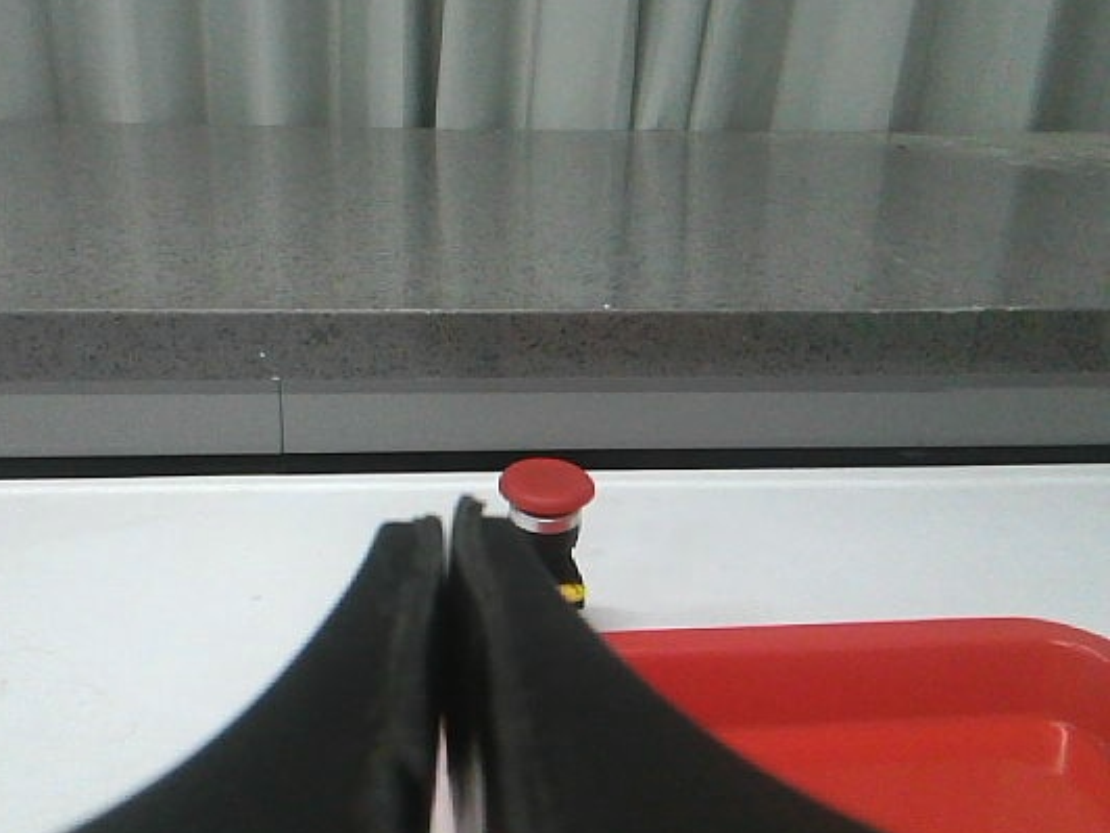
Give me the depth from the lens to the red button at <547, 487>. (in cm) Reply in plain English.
The red button at <547, 487> has a depth from the camera of 40.9 centimetres.
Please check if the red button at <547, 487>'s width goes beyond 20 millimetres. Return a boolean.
True
